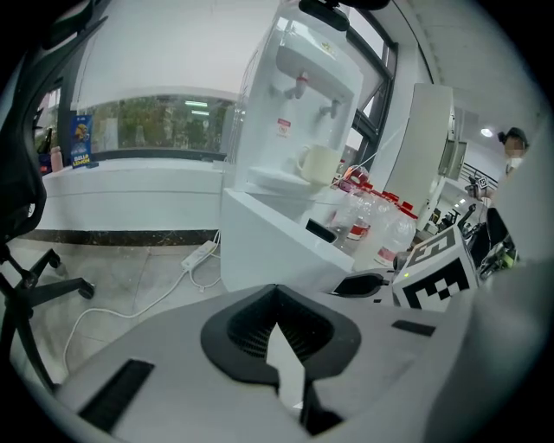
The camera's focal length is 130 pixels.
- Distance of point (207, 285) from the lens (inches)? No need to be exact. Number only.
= 18
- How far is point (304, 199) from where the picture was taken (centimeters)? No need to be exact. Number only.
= 40
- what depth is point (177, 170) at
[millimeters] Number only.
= 420
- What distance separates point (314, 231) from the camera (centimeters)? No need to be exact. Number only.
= 79
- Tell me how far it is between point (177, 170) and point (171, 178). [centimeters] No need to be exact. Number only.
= 4
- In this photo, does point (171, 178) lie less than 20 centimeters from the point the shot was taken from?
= nope
